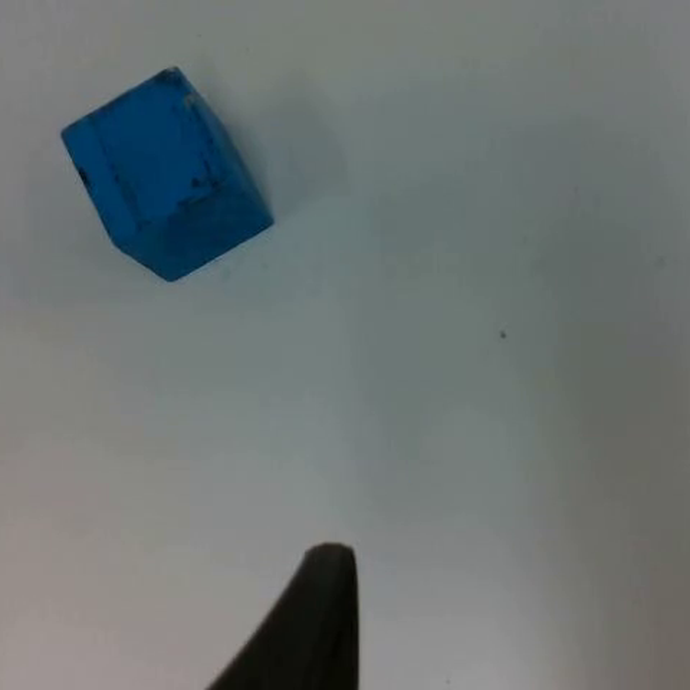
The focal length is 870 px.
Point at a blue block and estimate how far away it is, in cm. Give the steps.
Pixel: (167, 174)
Edge pixels: (119, 96), (211, 260)
Size in pixels = sqrt((211 - 119)^2 + (260 - 96)^2) = 188 px
Actual size ≈ 6.8 cm
Depth = focal length * actual size / size in pixels = 870 * 6.8 / 188 = 31.5 cm
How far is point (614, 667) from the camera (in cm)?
30.2
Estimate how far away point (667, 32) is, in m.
0.338
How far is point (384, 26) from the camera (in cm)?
35.7
